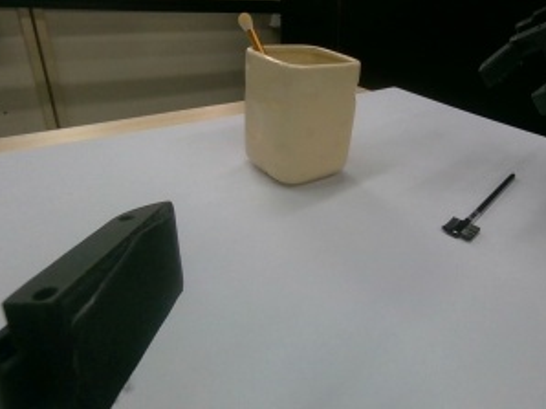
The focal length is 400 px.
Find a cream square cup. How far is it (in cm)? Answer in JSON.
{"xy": [301, 76], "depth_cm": 31.1}
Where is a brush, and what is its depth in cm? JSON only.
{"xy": [244, 19], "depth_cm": 34.1}
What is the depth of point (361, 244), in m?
0.30
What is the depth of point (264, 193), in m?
0.35
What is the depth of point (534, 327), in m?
0.24
